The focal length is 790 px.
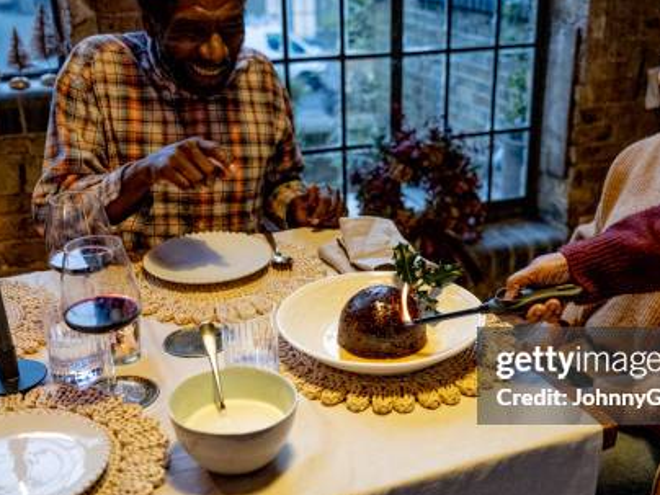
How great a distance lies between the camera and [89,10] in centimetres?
238

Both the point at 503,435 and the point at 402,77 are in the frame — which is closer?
the point at 503,435

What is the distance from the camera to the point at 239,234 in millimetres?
1627

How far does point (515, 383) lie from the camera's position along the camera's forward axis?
1.10 meters

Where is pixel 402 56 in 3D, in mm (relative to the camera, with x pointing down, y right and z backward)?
(-695, 266, -2897)

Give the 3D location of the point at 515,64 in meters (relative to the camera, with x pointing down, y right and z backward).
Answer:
(-0.70, 0.71, -3.03)

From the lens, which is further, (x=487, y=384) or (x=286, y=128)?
(x=286, y=128)

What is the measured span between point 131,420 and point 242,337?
270 mm

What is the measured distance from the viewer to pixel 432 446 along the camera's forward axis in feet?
3.26

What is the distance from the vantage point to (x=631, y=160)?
5.64 ft

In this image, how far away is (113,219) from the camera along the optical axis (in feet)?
5.41

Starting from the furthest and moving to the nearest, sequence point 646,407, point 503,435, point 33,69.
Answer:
point 33,69 → point 646,407 → point 503,435

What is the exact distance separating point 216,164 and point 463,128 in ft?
5.98

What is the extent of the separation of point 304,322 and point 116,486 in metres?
0.41

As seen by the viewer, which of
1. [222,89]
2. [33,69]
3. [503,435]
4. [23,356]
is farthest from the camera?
[33,69]

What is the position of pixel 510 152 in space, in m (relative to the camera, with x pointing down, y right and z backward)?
(-0.38, 0.73, -3.16)

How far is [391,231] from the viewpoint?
5.15 feet

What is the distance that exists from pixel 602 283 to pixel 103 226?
787 millimetres

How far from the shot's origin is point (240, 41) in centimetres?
176

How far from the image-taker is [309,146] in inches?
116

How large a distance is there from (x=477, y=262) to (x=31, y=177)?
155cm

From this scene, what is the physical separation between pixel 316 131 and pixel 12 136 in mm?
1026

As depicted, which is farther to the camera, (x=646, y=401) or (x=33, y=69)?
(x=33, y=69)
